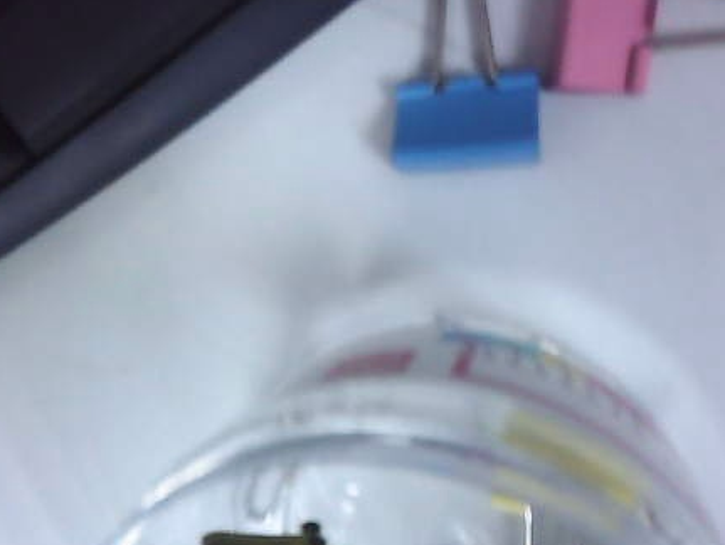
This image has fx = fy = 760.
viewer distance to the surface at <9, 446>: 18.0 cm
estimated 3D distance, the surface at <325, 419> to the surface at <153, 355>: 5.1 cm
larger camera distance the surface at <153, 355> or the surface at <325, 419>: the surface at <153, 355>
the surface at <697, 458> depth estimate: 14.2 cm
